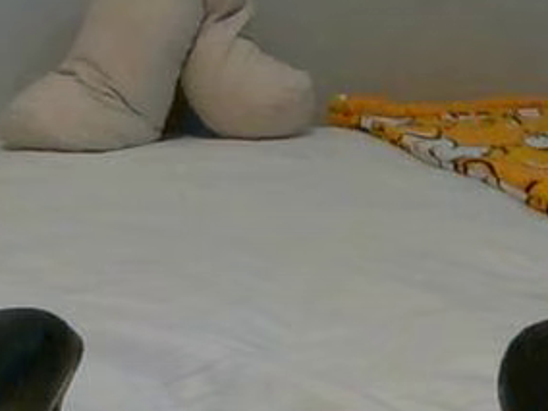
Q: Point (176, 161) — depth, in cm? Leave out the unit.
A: 99.9
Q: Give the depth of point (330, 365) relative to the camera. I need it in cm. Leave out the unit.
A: 40.4
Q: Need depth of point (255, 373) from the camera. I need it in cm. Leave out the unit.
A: 39.5
